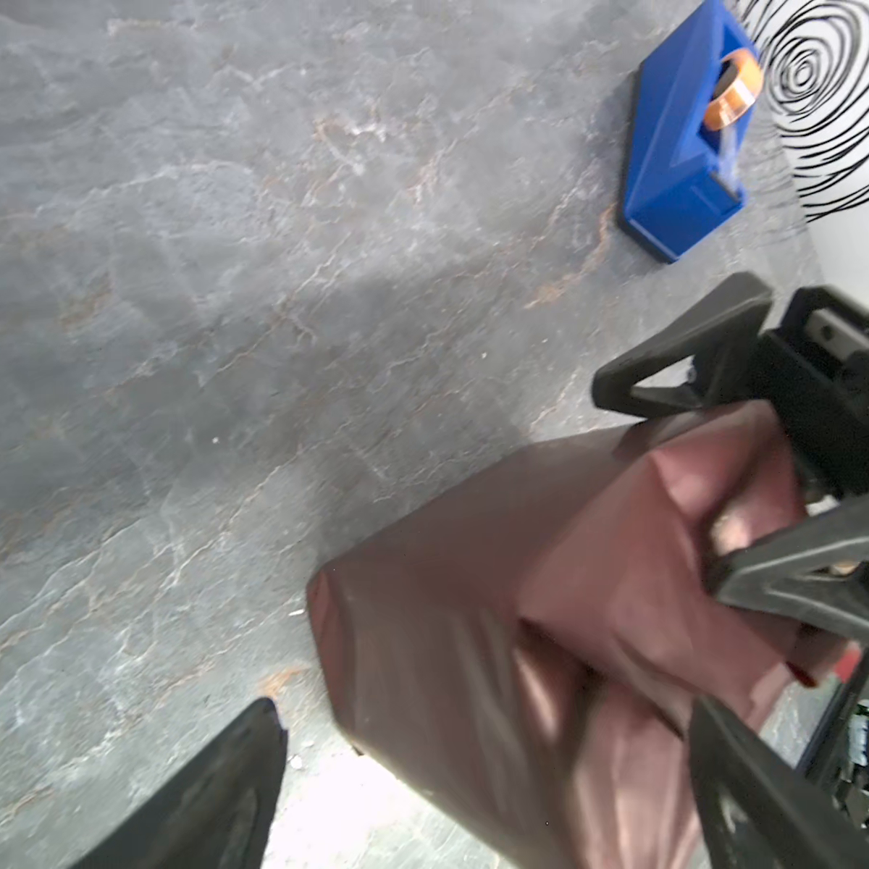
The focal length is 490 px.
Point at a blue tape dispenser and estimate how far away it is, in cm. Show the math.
Position in the image: (686, 150)
Edge pixels: (632, 123), (744, 136)
Size in pixels = sqrt((744 - 632)^2 + (136 - 123)^2) = 113 px
Actual size: about 7.8 cm
Distance = focal length * actual size / size in pixels = 490 * 7.8 / 113 = 33.8 cm
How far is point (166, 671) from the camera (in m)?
0.172
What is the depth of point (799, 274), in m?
0.506
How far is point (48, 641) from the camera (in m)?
0.157
